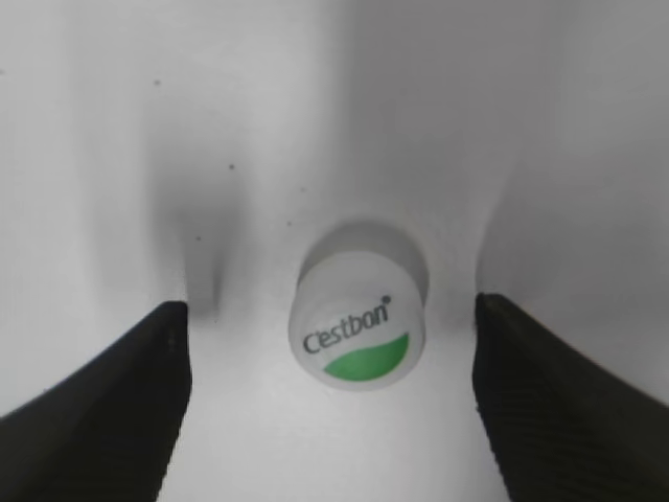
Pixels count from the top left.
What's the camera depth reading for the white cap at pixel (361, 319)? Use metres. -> 0.114 metres
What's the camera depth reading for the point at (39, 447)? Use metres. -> 0.067 metres
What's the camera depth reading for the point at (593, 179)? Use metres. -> 0.112 metres
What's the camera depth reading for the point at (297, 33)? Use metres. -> 0.105 metres
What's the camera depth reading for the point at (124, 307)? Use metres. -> 0.134 metres
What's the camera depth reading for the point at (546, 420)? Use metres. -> 0.084 metres
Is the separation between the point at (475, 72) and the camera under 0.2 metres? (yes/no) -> yes
